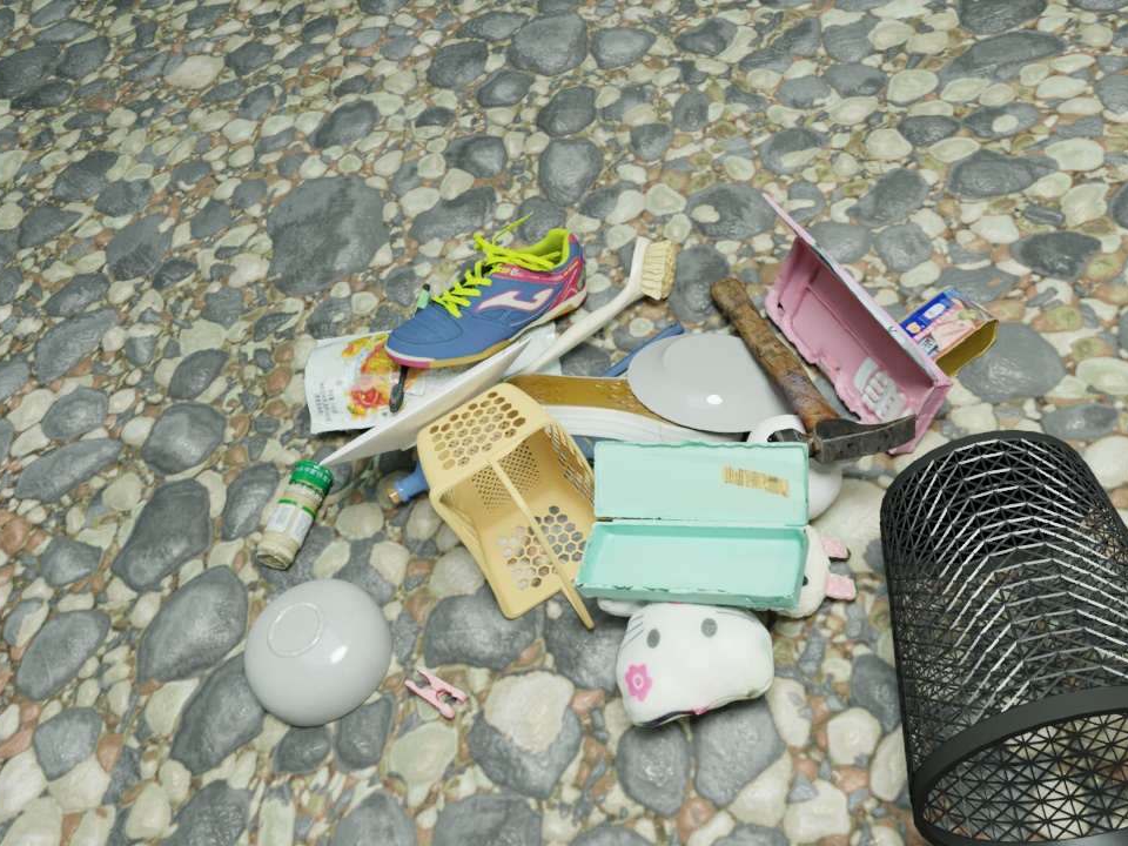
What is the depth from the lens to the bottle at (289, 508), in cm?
108.2
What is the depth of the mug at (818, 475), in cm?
94.0
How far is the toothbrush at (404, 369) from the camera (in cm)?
114.2
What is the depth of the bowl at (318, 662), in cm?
97.1
